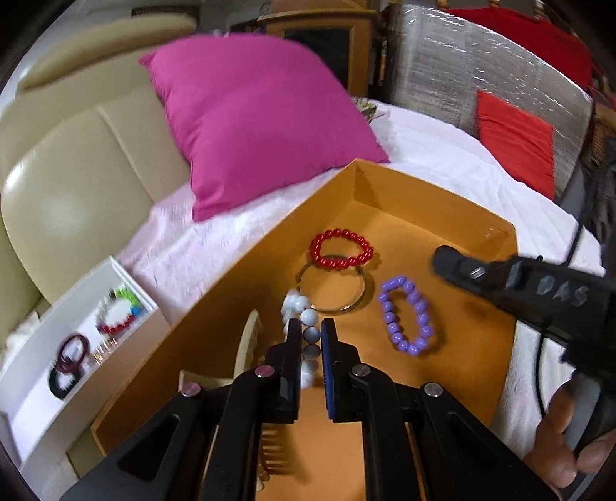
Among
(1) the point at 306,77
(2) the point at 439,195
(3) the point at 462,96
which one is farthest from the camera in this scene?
(3) the point at 462,96

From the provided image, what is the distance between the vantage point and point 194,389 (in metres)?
0.06

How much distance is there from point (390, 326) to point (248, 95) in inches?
12.38

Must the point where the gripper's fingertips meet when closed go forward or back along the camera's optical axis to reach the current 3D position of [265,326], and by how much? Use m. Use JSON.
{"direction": "forward", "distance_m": 0.052}

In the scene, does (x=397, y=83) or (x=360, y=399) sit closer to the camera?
(x=360, y=399)

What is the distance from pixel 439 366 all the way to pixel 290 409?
0.14 m

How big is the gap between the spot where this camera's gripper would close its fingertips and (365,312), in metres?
0.07

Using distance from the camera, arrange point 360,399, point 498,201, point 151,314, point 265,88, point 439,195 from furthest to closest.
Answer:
point 498,201
point 265,88
point 439,195
point 151,314
point 360,399

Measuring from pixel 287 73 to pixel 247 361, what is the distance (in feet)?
1.27

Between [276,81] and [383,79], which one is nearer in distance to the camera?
[276,81]

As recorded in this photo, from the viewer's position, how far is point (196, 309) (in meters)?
0.14

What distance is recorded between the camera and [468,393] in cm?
13.4

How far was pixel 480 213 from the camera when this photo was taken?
192 mm

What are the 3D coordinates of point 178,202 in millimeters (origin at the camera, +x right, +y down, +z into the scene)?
(-182, -88, 289)

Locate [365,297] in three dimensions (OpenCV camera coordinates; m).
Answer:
(0.048, 0.027, 0.196)

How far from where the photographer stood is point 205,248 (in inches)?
9.92

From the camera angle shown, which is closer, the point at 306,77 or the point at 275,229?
the point at 275,229

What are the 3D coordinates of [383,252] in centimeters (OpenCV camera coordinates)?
(7.5, -1.3, 22.8)

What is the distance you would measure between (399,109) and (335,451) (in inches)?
29.29

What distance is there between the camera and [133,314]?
186 millimetres

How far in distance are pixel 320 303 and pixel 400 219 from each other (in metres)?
0.15

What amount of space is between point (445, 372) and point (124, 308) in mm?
303

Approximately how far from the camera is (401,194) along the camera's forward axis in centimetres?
24.1

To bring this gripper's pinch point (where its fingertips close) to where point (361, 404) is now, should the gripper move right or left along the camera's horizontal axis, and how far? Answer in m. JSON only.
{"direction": "right", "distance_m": 0.018}

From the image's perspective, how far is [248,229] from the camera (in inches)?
10.64

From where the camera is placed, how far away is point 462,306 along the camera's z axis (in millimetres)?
182

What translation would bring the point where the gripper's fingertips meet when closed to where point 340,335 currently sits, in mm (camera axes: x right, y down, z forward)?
(25, 19, 45)
